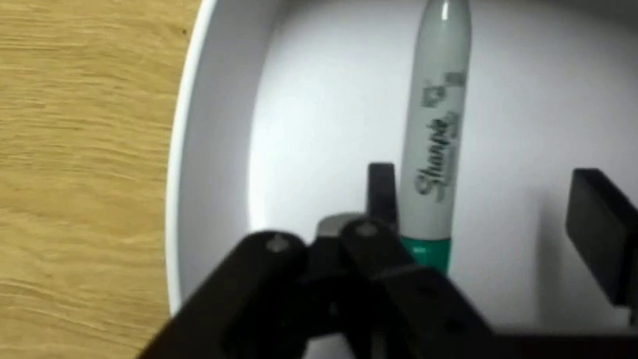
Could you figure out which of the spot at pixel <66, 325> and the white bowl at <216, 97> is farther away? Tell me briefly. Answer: Farther: the spot at pixel <66, 325>
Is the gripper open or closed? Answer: Open
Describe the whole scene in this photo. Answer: A grey Sharpie marker with a green end lies in a white container with raised sides. The container rests on a light wood-grain surface, seen at the left. Dark gripper parts fill the bottom of the view, with a black finger near the marker and another at the right edge.
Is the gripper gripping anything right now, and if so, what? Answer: No, nothing is gripped
